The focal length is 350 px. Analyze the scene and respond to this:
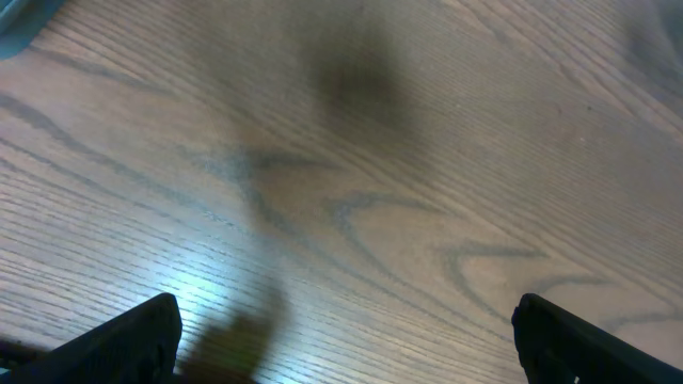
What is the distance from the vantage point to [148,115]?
258 mm

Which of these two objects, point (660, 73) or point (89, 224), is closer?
point (89, 224)

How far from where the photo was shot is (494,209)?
322 millimetres

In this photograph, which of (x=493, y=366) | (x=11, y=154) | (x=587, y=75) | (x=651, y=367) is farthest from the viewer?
(x=587, y=75)

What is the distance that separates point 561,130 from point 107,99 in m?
0.403

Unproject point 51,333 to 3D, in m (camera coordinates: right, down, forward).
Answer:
(-0.200, 0.097, 0.235)

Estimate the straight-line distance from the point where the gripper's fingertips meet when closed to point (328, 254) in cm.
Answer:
18.9

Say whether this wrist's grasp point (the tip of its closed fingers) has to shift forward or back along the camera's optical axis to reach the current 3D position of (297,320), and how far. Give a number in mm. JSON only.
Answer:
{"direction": "forward", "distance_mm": 179}

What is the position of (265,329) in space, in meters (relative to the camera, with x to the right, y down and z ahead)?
(-0.061, 0.106, 0.268)

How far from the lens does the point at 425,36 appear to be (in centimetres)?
31.6

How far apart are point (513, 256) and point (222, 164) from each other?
0.272m

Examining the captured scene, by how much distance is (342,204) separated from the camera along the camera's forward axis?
0.945 feet

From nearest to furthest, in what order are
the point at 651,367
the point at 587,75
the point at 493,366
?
1. the point at 651,367
2. the point at 493,366
3. the point at 587,75

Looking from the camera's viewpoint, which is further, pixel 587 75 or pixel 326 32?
pixel 587 75

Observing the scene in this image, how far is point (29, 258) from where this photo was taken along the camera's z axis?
0.235m

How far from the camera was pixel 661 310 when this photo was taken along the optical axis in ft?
1.182

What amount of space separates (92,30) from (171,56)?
56mm

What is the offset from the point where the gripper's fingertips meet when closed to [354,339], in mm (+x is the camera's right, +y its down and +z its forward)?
(10, 87, 189)

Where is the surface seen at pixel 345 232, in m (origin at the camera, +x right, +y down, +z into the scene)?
(0.001, 0.033, 0.287)

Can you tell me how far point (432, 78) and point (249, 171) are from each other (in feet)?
0.601

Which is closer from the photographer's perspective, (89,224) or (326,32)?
(89,224)

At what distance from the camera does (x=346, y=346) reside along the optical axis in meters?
0.282

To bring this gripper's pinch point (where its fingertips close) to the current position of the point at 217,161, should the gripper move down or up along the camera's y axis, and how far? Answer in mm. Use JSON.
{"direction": "up", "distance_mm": 58}

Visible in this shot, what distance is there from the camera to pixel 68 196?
242 millimetres

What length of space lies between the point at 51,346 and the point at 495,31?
0.446 metres

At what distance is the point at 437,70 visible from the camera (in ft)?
1.038

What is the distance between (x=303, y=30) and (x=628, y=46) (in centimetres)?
35.4
